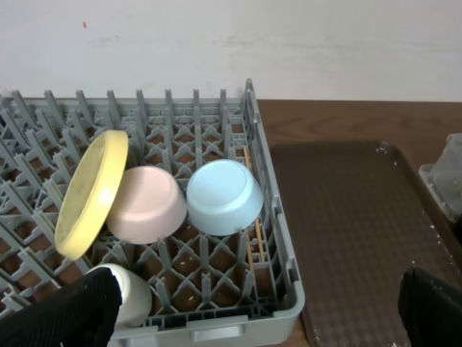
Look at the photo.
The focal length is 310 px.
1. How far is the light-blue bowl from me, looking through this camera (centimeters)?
43.6 cm
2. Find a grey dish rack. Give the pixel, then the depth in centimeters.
(275, 222), 44.6 cm
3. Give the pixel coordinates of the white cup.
(132, 291)
